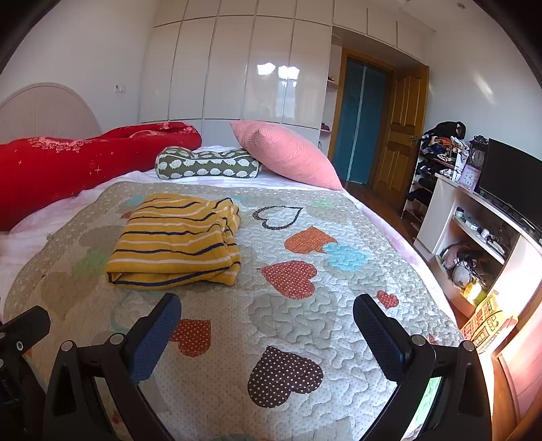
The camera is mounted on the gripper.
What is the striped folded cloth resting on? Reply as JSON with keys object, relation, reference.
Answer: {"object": "striped folded cloth", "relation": "on", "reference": "bed"}
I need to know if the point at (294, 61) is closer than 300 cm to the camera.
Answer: yes
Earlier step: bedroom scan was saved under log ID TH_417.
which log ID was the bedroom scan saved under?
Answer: The bedroom scan was saved under TH_417.
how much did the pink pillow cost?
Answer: Can't tell the pillow's price from a photo.
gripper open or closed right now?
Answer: open, fingers wide apart
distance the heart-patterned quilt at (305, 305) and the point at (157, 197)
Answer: 35.6 cm
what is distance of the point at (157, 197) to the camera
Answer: 39.4 cm
